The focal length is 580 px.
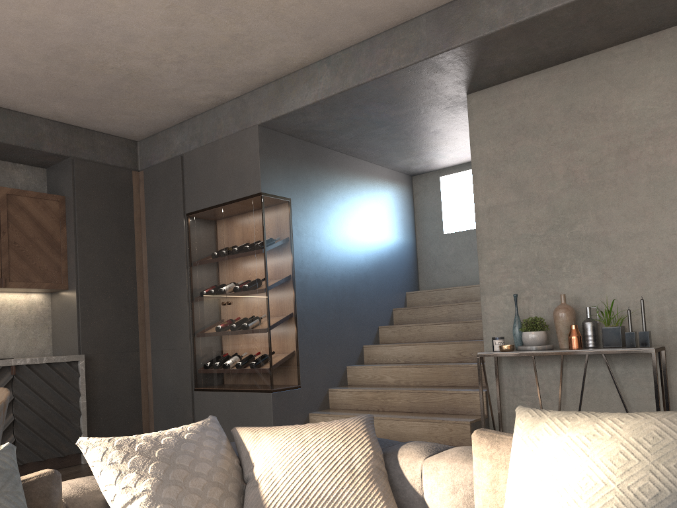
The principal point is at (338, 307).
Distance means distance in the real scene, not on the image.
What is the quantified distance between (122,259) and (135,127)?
125 cm

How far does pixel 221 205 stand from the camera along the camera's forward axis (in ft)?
16.7

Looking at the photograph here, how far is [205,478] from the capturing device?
1754mm

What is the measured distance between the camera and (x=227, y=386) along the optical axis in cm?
504

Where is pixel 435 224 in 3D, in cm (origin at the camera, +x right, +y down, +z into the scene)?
(108, -92, 648)

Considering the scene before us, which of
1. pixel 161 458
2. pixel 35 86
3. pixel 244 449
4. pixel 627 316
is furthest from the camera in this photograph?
pixel 35 86

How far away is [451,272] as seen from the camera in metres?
6.36

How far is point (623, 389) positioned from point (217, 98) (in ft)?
12.6

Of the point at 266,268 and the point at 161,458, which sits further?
the point at 266,268

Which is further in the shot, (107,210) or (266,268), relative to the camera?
(107,210)

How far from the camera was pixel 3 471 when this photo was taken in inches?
53.0

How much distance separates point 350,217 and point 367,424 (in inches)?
152

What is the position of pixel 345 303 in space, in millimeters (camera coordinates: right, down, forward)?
(66, -40, 5522)

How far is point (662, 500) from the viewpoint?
4.04 feet

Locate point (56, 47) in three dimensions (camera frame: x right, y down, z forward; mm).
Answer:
(-1921, -1768, 3978)

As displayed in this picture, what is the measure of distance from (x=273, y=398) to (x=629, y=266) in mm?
2757

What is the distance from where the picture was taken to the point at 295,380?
4.92 metres

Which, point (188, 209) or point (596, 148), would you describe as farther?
point (188, 209)

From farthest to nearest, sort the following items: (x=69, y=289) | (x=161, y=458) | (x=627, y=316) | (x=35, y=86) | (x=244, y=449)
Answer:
(x=69, y=289) → (x=35, y=86) → (x=627, y=316) → (x=244, y=449) → (x=161, y=458)

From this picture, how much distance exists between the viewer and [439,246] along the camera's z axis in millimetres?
6451

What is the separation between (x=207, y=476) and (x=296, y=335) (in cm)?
322

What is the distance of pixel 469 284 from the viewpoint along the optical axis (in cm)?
623

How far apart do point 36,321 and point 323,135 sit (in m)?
3.16
